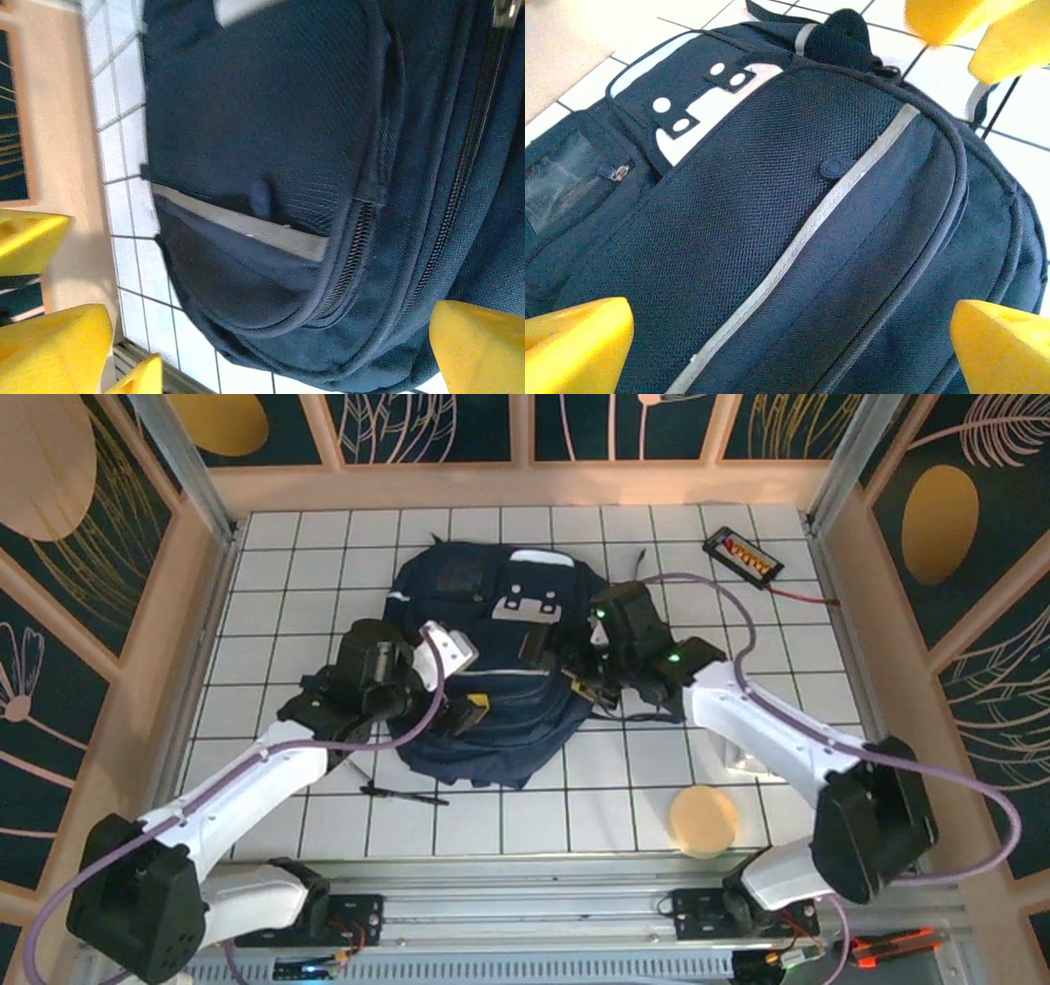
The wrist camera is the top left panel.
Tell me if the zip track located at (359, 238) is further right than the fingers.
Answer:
Yes.
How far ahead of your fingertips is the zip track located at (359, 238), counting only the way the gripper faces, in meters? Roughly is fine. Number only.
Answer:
0.03
